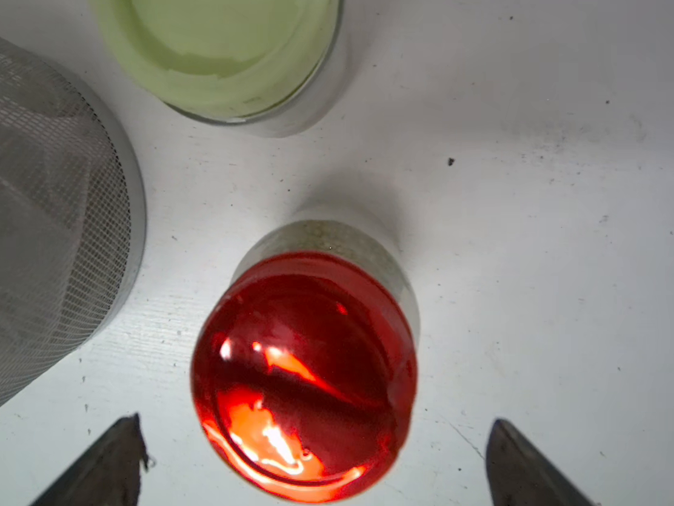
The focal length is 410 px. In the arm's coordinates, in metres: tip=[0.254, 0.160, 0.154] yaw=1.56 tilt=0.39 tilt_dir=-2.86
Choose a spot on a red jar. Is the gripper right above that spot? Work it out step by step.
Red jar: pixel (305, 378)
Where the gripper would land: (317, 420)
Offset right in the image ≈ -0.003 m
Offset up in the image ≈ 0.010 m
Image right, in the arm's axes = (cos(yaw), sin(yaw)) = (cos(1.56), sin(1.56)) = (0.011, 1.000)
Image up, in the arm's axes = (-sin(yaw), cos(yaw)) = (-1.000, 0.011)
Move = offset right × image right + offset up × image up = -0.003 × (0.011, 1.000) + 0.010 × (-1.000, 0.011) = (-0.010, -0.003) m
Target = tip + move = (0.254, 0.160) + (-0.010, -0.003) = (0.244, 0.157) m
Length of the move = √((-0.010)² + (-0.003)²) = 0.010 m
Lined up (within 0.02 m)? 0.010 < 0.02, so yes
